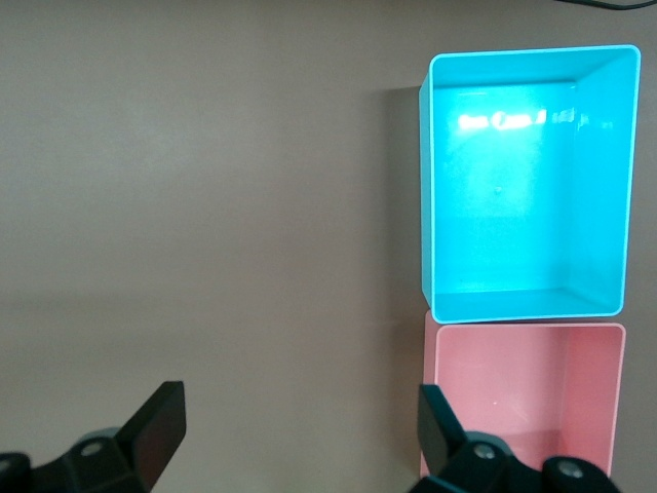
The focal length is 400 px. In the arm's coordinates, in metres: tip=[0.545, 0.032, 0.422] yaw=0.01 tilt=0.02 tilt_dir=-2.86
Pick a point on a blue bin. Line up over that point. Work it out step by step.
Blue bin: at (430, 205)
Spot straight below the gripper: (326, 254)
Offset right in the image ~ 0.129 m
Offset up in the image ~ 0.070 m
Image right, in the arm's axes = (cos(yaw), sin(yaw)) = (cos(0.01), sin(0.01)) = (1.000, 0.010)
Image up, in the arm's axes = (-sin(yaw), cos(yaw)) = (-0.010, 1.000)
Move = offset right * image right + offset up * image up = 0.129 * (1.000, 0.010) + 0.070 * (-0.010, 1.000) = (0.128, 0.071) m
Goal = tip + move = (0.545, 0.032) + (0.128, 0.071) = (0.673, 0.103) m
Length of the move = sqrt(0.128**2 + 0.071**2) = 0.146 m
Lined up already (within 0.02 m)? 0.146 >= 0.02, so no
